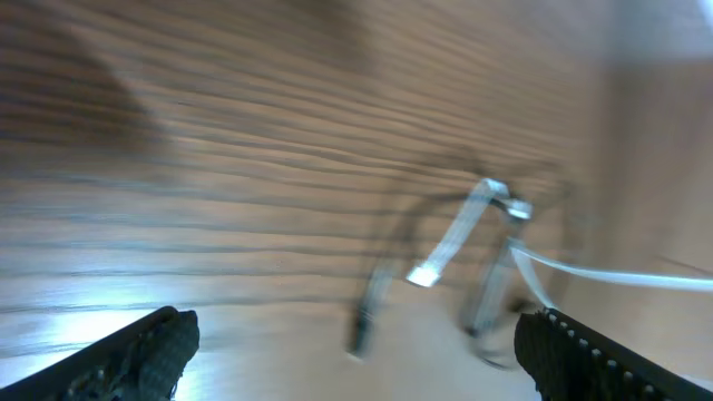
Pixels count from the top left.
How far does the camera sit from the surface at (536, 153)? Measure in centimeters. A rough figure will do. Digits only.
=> 30
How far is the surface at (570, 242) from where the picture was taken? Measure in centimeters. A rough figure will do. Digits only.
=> 40
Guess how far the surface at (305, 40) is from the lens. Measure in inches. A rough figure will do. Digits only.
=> 6
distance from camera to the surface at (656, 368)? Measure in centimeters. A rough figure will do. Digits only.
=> 6
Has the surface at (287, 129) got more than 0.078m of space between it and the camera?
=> yes
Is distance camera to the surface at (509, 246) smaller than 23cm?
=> no
